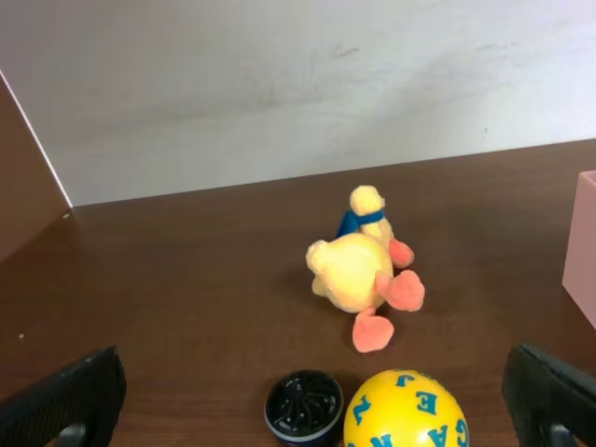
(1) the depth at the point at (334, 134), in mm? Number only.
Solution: 607
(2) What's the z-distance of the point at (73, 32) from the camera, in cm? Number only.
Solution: 59.4
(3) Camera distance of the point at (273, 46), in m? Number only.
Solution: 0.559
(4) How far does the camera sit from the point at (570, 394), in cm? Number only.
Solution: 6.9
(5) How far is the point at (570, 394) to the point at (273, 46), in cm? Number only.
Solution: 56.8
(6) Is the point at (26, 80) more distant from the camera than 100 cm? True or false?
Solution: false
